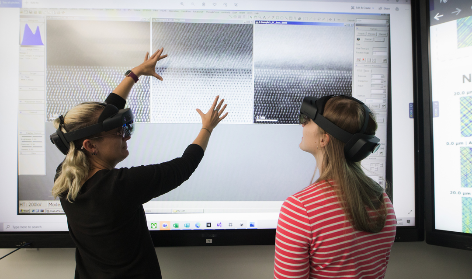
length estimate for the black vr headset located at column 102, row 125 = 28.0cm.
